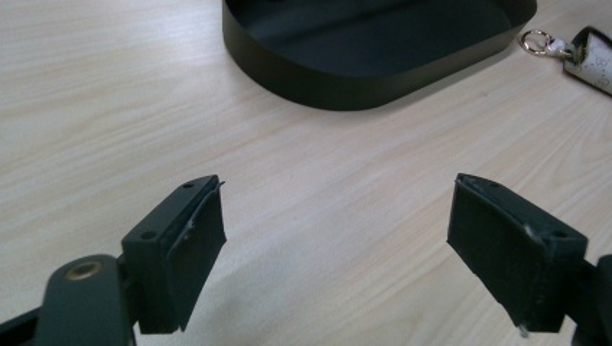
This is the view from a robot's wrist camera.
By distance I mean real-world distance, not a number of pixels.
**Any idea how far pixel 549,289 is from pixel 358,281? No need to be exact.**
9 centimeters.

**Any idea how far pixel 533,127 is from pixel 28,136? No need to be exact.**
32 centimeters.

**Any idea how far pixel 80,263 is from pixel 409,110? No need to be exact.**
20 centimeters.

